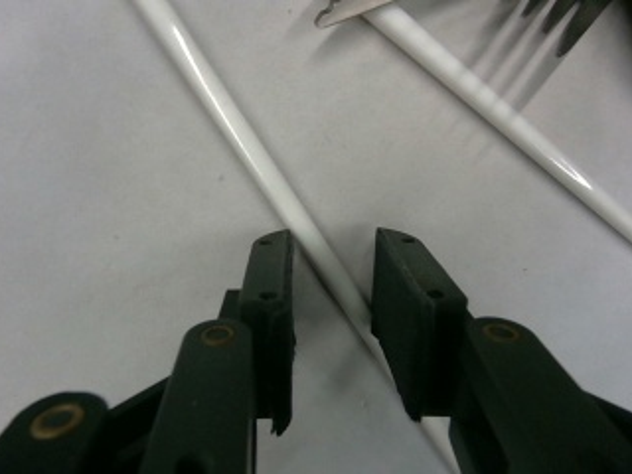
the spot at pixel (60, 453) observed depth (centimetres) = 4.9
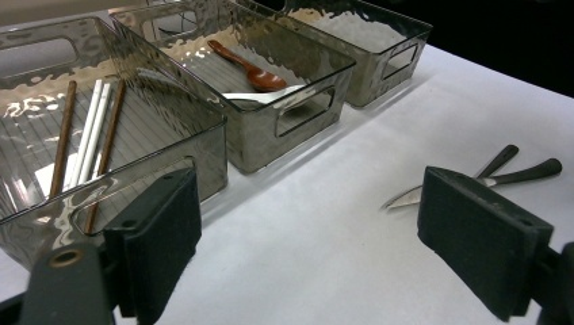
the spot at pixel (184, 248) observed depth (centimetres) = 8.5
